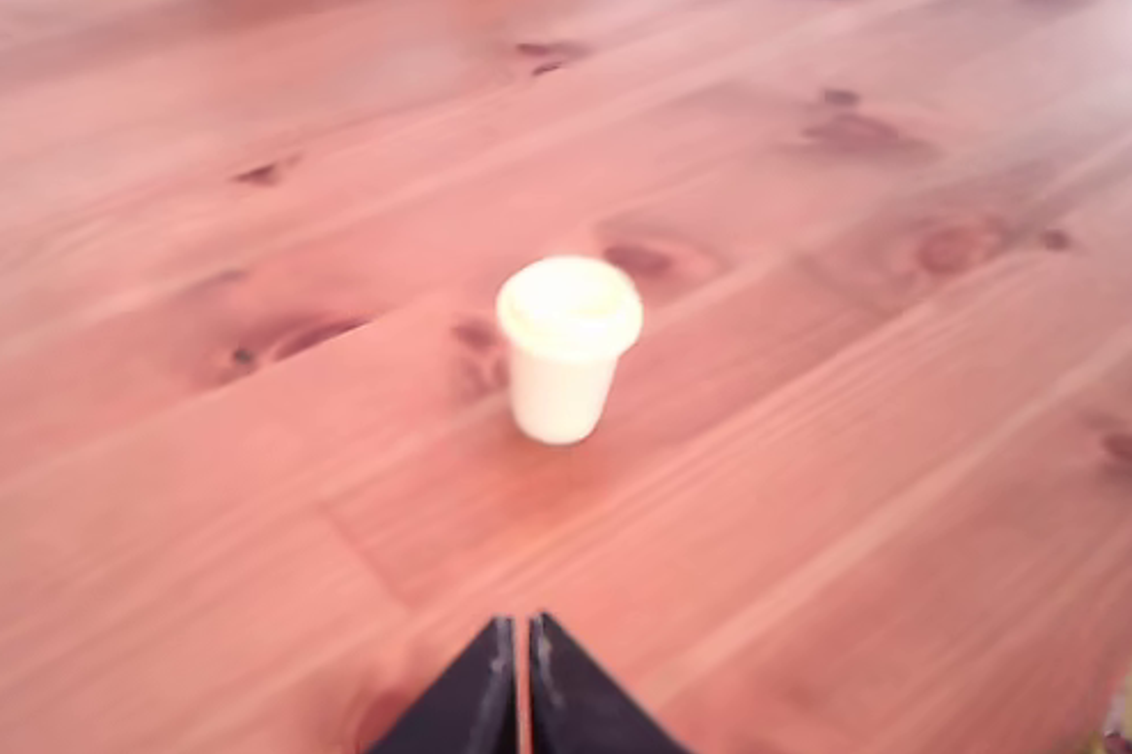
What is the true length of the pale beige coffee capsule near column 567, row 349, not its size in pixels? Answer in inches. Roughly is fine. 2 in
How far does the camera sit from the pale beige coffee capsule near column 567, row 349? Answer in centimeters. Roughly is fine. 25 cm
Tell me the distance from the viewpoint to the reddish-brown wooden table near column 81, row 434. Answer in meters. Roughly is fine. 0.28 m
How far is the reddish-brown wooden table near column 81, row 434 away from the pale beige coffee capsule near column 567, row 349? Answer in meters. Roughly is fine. 0.13 m
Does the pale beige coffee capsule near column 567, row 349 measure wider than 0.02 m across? yes
